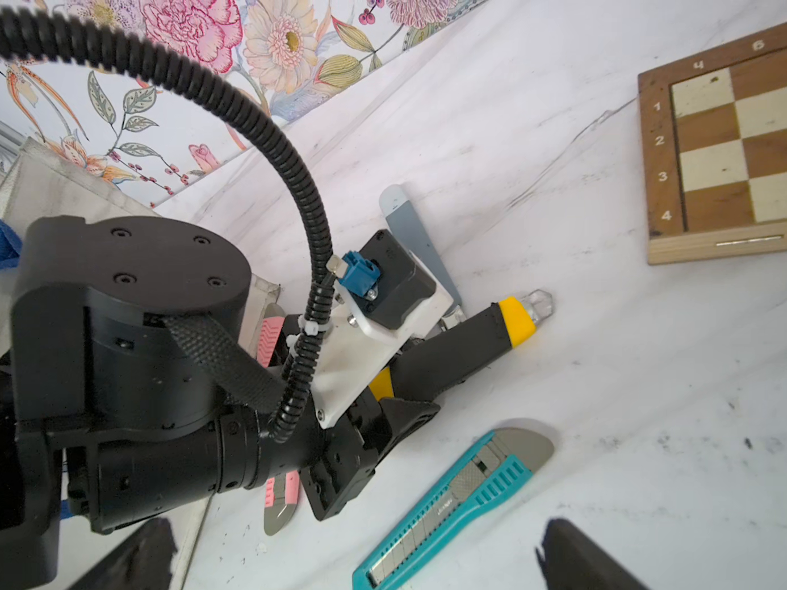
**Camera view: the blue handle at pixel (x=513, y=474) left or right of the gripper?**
Right.

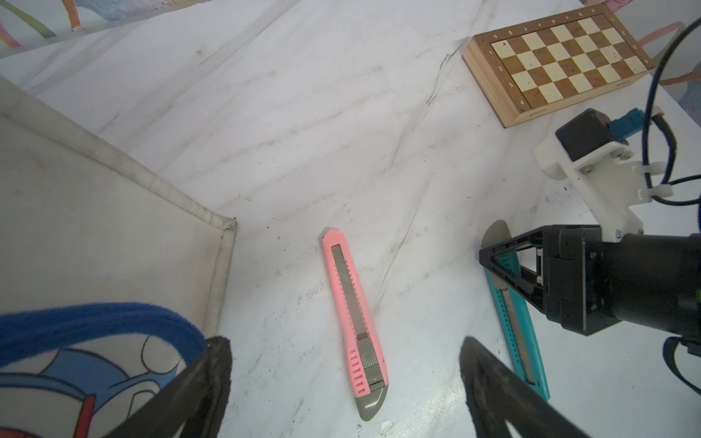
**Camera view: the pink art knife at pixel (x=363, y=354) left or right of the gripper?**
Right.

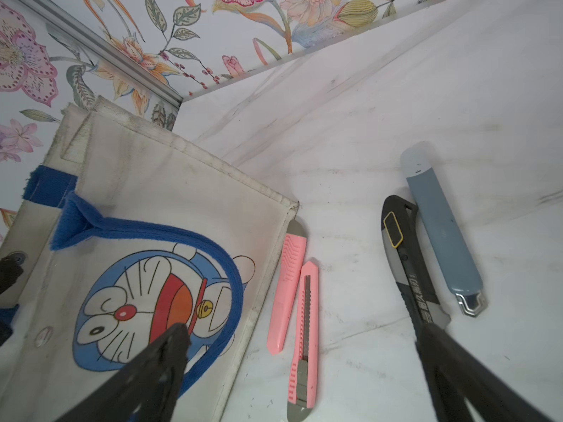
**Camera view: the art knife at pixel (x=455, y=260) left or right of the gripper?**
Right.

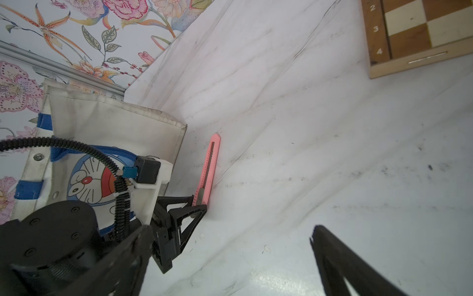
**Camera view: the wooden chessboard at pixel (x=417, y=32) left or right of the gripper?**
Right.

